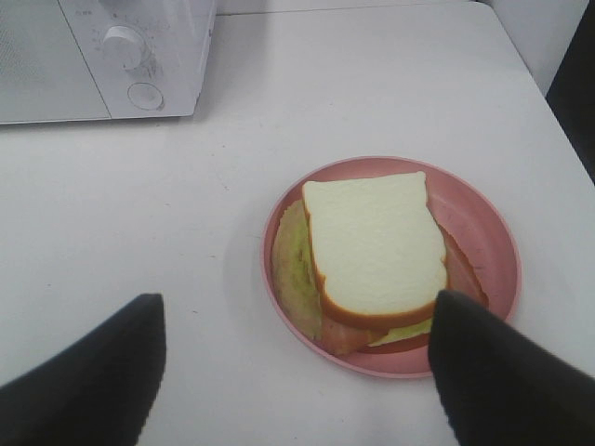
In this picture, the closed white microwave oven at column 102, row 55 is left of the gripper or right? Left.
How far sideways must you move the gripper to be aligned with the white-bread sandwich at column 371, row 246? Right by 6.1 cm.
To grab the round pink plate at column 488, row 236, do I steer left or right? Right.
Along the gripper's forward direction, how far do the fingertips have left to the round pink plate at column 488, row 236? Approx. 26.5 cm.
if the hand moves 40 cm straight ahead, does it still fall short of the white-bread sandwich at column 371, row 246 No.
